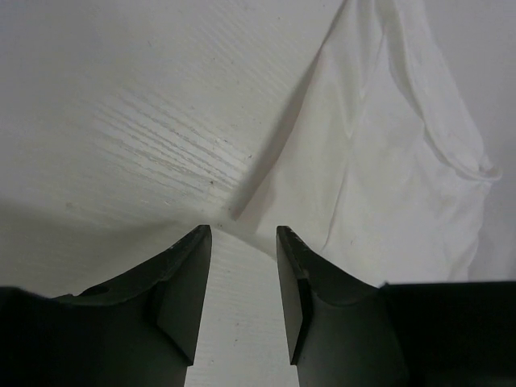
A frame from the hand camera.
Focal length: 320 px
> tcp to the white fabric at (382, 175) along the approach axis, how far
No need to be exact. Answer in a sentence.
The forward distance from the fingertips along the gripper's pointing direction to the white fabric at (382, 175) is 10 cm.
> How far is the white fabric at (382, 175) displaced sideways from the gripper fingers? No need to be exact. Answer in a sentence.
Relative to the jaws, the side-to-side position of the white fabric at (382, 175) is 11 cm right.
